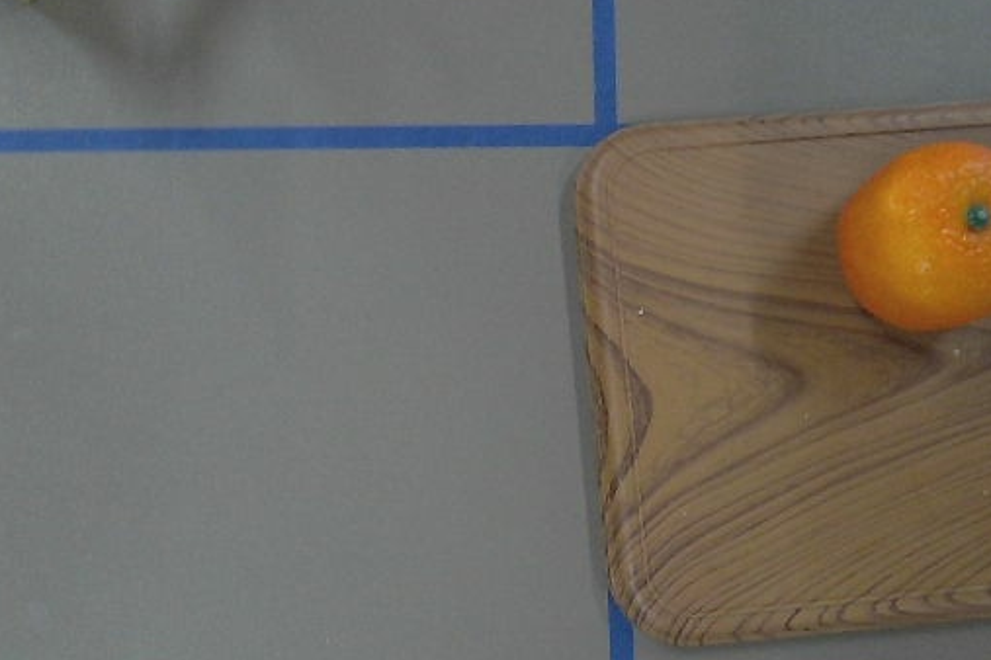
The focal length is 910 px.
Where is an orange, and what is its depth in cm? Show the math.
Pixel: (941, 233)
Edge pixels: (913, 148), (970, 321)
Size in the image = √((970 − 913)² + (321 − 148)²) = 182 px
True size ≈ 6.9 cm
Distance = focal length × true size / size in the image = 910 × 6.9 / 182 = 34.5 cm
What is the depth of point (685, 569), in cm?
36.8
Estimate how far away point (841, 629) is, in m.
0.366
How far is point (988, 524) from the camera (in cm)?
37.2
